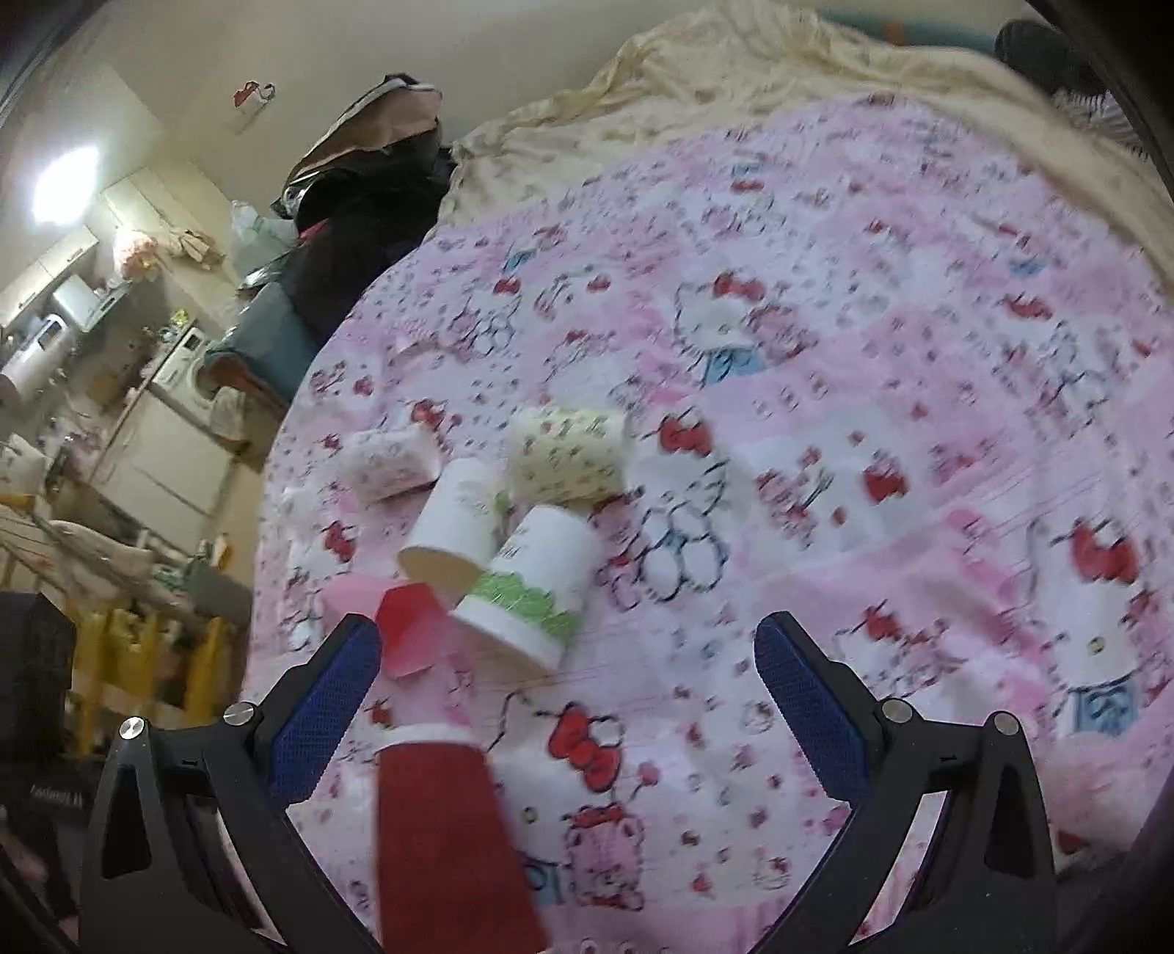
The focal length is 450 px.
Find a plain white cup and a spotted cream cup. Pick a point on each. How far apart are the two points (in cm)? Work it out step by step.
Plain white cup: at (456, 524), depth ≈ 27.2 cm
Spotted cream cup: at (569, 454), depth ≈ 27.1 cm
Difference across the image ≈ 8.2 cm
Depth difference = 27.2 − 27.1 = 0.1 cm
Total distance = √(difference across the image² + depth difference²) = √(8.2² + 0.1²) = 8.2 cm
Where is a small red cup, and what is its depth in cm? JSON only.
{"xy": [412, 628], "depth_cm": 28.9}
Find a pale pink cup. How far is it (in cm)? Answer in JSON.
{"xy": [389, 461], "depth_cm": 35.7}
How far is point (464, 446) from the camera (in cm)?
40.3
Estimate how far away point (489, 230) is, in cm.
71.8
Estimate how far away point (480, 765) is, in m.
0.19
